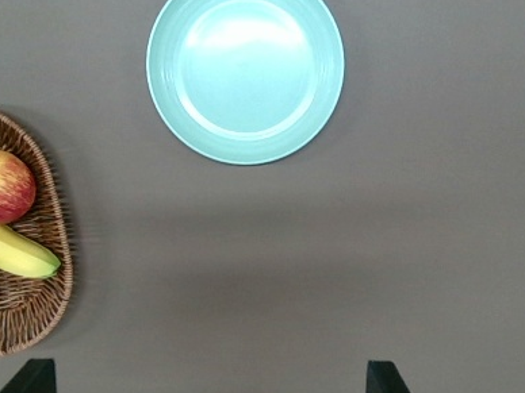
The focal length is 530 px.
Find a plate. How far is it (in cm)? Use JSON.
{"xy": [244, 53], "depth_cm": 53.9}
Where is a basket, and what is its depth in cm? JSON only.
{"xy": [3, 326], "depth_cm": 57.8}
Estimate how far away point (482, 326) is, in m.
0.575
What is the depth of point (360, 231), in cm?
56.5
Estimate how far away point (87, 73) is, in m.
0.551
